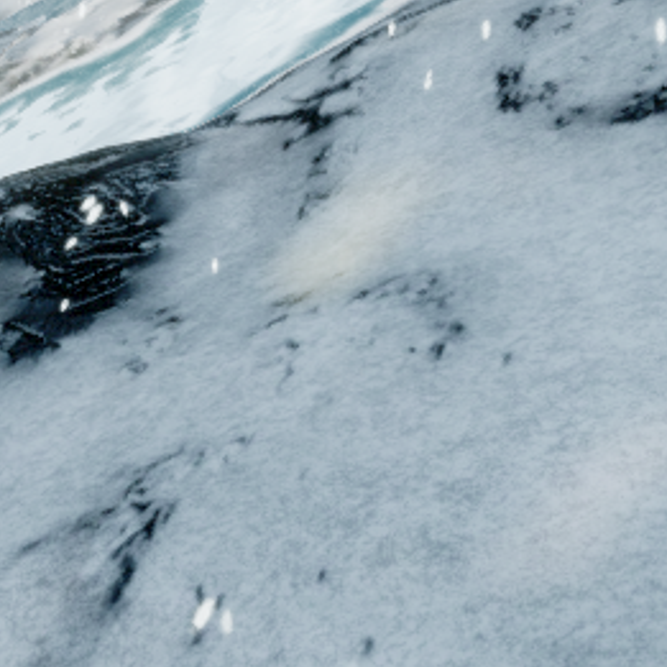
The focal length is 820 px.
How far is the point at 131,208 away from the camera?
666cm

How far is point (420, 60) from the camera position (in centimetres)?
624

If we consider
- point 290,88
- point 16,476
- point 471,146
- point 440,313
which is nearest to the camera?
point 440,313

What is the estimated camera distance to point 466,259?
3.88 meters

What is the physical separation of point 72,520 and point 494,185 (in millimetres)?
2599

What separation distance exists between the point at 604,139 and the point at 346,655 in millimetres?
2861

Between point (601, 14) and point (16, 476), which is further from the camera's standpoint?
point (601, 14)

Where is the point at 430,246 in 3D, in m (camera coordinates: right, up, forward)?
(0.52, 0.44, 4.15)

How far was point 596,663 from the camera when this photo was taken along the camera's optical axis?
6.68 feet

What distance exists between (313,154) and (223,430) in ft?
10.0

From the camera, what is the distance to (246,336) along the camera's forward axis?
429 centimetres

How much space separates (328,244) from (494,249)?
1.25 meters

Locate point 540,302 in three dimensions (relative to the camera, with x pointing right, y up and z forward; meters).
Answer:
(0.89, 0.13, 3.37)

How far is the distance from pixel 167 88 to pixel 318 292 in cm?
900

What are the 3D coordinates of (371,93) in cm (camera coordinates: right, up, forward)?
(33, 184, 631)

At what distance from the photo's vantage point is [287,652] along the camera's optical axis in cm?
258

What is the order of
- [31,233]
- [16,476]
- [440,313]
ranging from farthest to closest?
[31,233]
[16,476]
[440,313]

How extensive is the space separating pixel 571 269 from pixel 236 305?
2.02 metres

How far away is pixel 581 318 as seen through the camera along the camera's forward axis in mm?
3169

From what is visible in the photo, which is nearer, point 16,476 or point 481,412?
point 481,412

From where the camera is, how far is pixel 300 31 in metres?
10.8

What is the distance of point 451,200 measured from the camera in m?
4.45

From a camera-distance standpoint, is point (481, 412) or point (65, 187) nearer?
point (481, 412)
